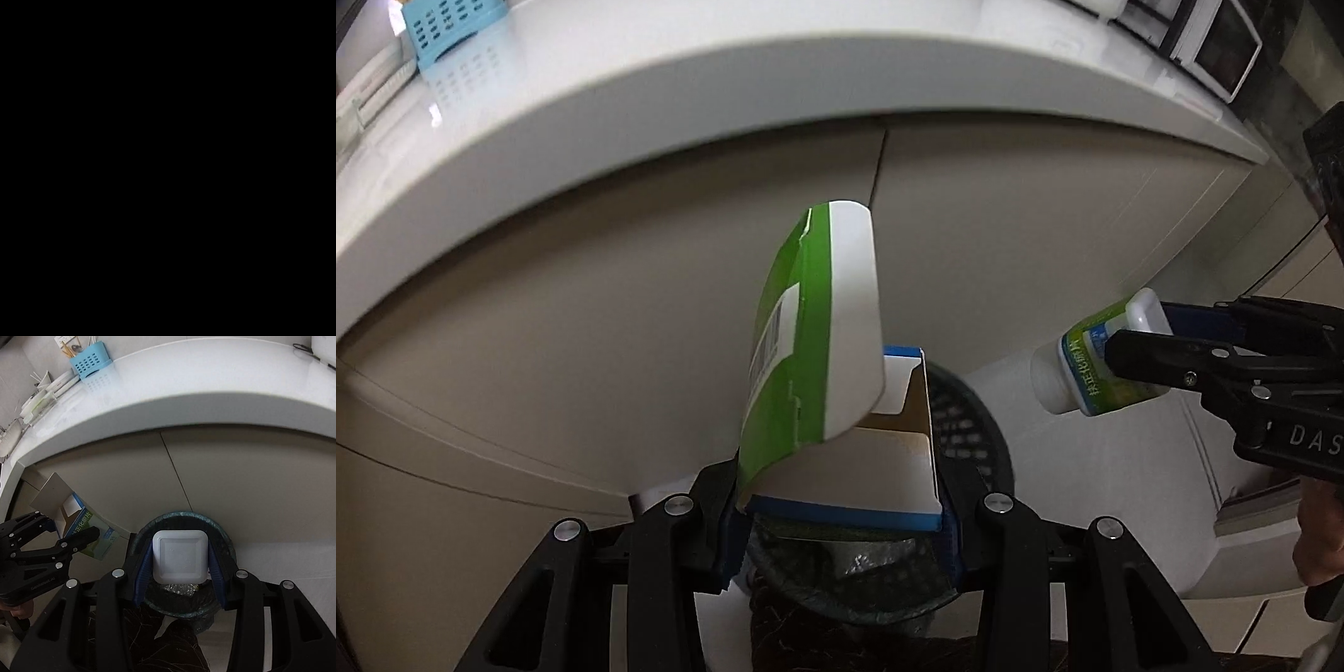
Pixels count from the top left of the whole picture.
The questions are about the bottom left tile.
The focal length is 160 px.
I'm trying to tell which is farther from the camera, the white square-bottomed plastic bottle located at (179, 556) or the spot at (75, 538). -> spot at (75, 538)
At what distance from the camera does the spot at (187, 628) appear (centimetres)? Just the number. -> 55.9
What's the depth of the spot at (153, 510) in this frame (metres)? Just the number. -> 0.469
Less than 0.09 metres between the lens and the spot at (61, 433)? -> no
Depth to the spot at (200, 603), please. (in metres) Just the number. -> 0.348
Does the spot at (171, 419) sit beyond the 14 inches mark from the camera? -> no
